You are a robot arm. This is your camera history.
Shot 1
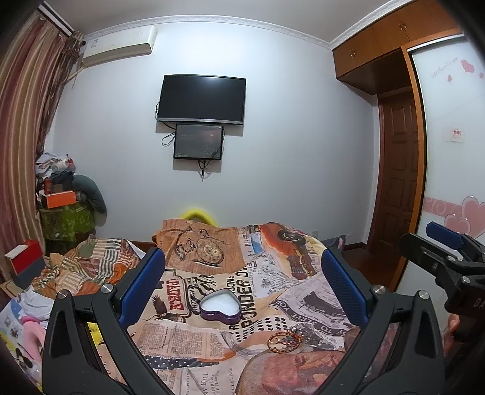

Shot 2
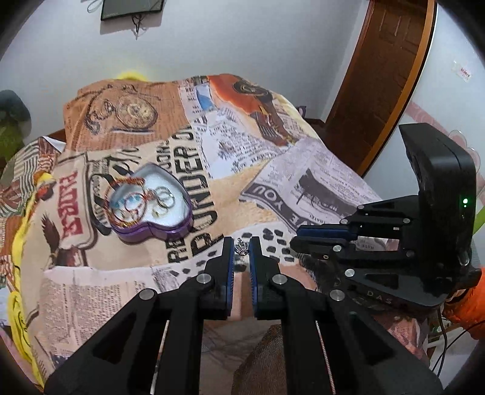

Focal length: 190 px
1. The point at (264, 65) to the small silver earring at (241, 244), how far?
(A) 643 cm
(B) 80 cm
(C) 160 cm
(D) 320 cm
(C)
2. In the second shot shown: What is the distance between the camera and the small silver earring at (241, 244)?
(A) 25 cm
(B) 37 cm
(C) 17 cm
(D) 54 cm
(C)
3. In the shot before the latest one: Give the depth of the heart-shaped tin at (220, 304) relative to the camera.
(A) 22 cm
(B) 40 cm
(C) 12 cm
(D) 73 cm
(B)
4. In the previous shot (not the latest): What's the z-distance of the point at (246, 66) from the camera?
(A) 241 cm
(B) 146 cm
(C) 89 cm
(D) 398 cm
(B)
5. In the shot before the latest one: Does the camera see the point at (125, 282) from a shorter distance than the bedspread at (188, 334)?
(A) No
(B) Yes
(B)
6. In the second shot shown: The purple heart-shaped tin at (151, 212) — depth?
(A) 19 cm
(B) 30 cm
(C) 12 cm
(A)
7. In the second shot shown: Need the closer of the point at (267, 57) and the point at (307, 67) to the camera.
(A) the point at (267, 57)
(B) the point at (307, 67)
(A)
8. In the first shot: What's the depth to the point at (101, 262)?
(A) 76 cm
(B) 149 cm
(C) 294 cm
(A)
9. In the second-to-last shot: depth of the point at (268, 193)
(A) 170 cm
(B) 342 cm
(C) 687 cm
(A)
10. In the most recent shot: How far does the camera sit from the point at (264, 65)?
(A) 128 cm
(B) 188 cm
(A)
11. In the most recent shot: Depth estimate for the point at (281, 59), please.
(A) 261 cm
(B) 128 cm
(B)
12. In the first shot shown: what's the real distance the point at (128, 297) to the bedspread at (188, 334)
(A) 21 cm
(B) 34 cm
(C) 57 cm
(B)
